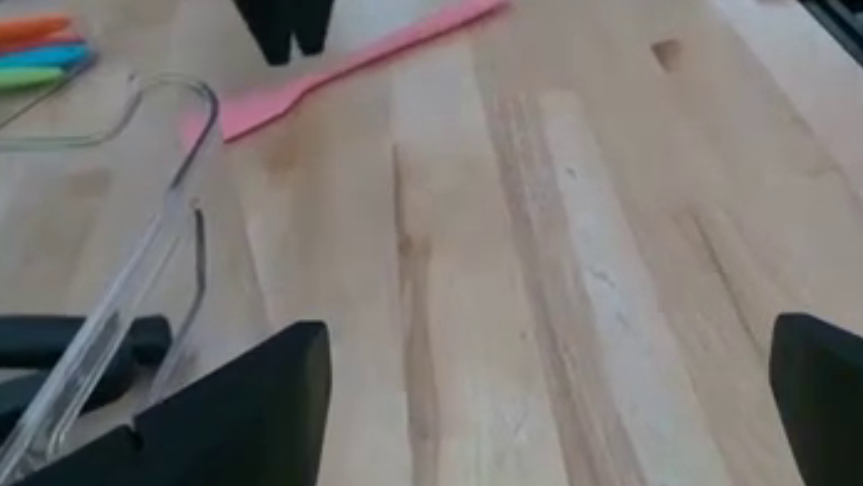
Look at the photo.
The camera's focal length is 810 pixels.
Tell the distance of the fingers tips to the pink utensil. Measure in centimeters. Tell me briefly.
About 34.2 centimetres from the pink utensil.
Fingertips to the handle located at (x=1, y=343), what's the distance? Measure in centimeters. Tell me briefly.
About 23.3 centimetres from the handle located at (x=1, y=343).
